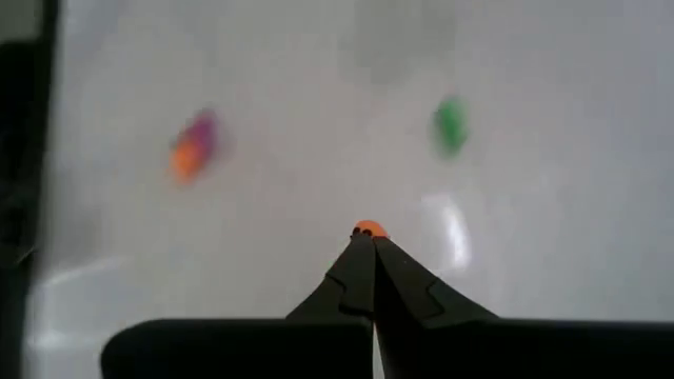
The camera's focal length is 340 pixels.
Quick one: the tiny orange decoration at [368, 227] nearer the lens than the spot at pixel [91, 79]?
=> yes
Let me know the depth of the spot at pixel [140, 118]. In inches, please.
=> Roughly 10.1 in from the viewpoint.
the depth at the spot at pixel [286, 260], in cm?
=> About 21.0 cm from the camera.
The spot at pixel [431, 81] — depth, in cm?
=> 25.1 cm from the camera.
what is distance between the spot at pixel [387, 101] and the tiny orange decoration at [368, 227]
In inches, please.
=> Somewhere around 3.7 in.
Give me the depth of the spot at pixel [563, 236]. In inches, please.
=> The camera is 8.1 in from the spot at pixel [563, 236].
